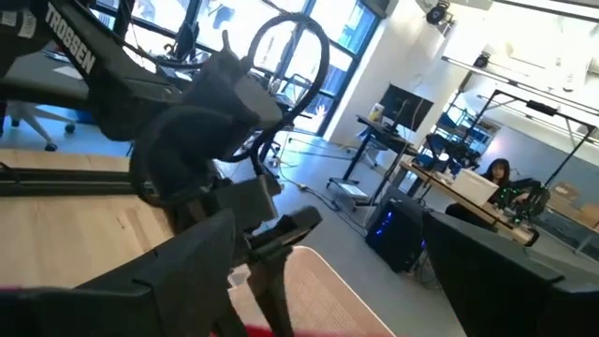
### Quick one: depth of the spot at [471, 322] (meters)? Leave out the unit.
0.08

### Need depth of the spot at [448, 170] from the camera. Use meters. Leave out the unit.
3.02

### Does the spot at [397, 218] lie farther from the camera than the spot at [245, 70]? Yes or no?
yes

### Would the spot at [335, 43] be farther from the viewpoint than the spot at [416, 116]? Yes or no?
yes

